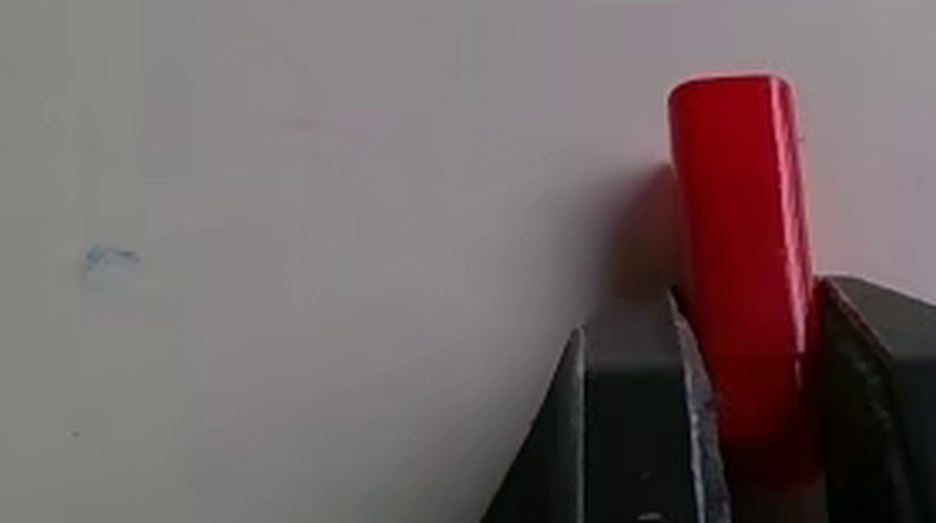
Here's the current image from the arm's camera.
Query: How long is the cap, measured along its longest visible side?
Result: 1.2 inches
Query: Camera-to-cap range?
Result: 3.8 inches
